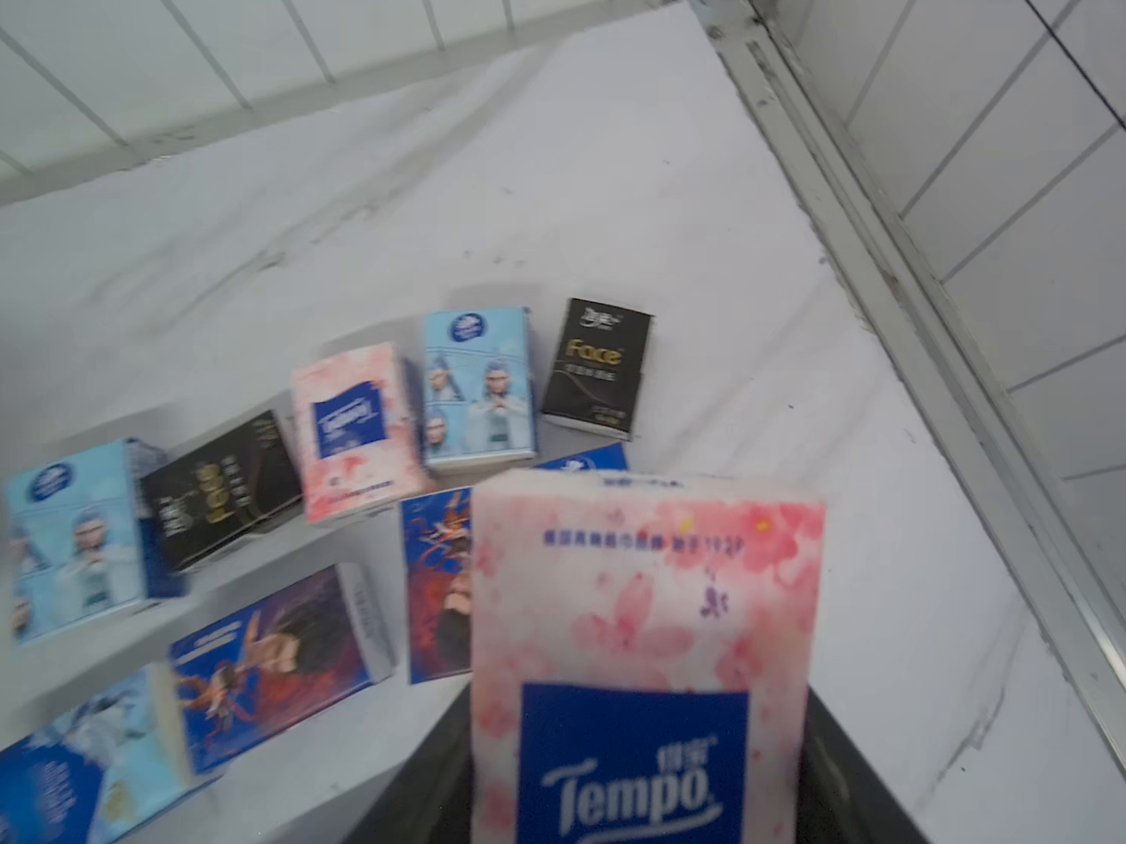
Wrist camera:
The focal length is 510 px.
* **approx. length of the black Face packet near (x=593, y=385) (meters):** 0.06
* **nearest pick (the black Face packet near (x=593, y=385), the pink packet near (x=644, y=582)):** pink packet
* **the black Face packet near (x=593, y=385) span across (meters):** 0.05
